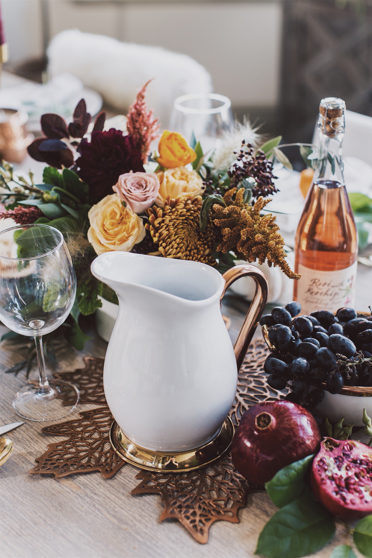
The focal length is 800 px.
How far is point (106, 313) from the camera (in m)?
1.01
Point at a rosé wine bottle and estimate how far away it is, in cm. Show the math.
Position in the image: (327, 224)
Edge pixels: (323, 308), (332, 97)
Size in pixels = √((332 − 323)² + (308 − 97)²) = 211 px
True size ≈ 27.3 cm
Depth = focal length × true size ÷ size in pixels = 800 × 27.3 ÷ 211 = 103.5 cm
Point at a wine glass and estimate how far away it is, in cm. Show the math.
Position in the image: (202, 118)
Edge pixels: (170, 115), (233, 121)
Size in pixels = √((233 − 170)² + (121 − 115)²) = 63 px
True size ≈ 9.5 cm
Depth = focal length × true size ÷ size in pixels = 800 × 9.5 ÷ 63 = 120.6 cm
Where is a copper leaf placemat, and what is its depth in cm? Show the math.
Position in the image: (171, 487)
Edge pixels: (44, 431), (258, 487)
Size in pixels = √((258 − 44)² + (487 − 431)²) = 221 px
True size ≈ 22.9 cm
Depth = focal length × true size ÷ size in pixels = 800 × 22.9 ÷ 221 = 82.9 cm
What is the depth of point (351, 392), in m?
0.82
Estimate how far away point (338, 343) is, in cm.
81.7
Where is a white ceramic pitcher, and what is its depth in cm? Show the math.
Position in the image: (173, 349)
Edge pixels: (173, 260), (173, 451)
Size in pixels = 451 − 260 = 191 px
True size ≈ 18.8 cm
Depth = focal length × true size ÷ size in pixels = 800 × 18.8 ÷ 191 = 78.7 cm
